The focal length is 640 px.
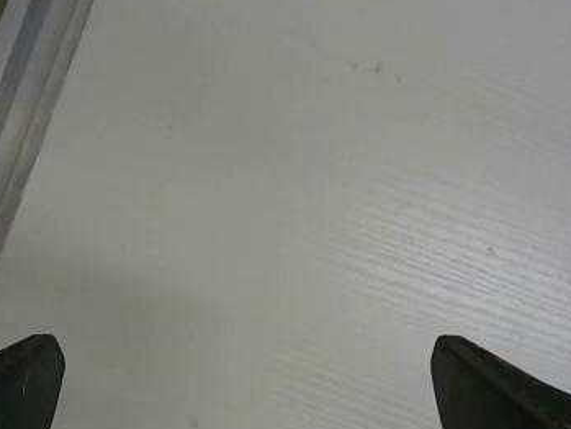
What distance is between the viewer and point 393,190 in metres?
0.290

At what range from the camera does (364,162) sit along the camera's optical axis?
0.947 ft

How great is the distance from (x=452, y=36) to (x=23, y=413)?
24.6 cm

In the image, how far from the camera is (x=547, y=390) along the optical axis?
10.4 centimetres

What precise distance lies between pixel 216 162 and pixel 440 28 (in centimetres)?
11.8

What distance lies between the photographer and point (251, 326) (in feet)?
0.908

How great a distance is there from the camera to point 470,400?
122 millimetres

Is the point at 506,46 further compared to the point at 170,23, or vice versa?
the point at 506,46

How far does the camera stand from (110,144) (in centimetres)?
27.2

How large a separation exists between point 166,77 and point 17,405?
182 mm

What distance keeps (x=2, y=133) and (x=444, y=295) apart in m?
0.209

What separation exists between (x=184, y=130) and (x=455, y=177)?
0.123 metres

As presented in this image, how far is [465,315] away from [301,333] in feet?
0.252

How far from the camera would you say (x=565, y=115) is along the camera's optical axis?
30.5 cm

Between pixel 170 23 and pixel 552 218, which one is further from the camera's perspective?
pixel 552 218

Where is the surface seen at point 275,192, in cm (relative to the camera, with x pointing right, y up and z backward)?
(-0.4, 0.9, -28.2)

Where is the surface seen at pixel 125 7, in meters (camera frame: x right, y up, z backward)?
(-0.068, 0.087, -0.276)

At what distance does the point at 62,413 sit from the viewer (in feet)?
0.861

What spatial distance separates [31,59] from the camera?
0.279 m

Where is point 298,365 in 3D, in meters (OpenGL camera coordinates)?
(0.006, -0.067, -0.279)
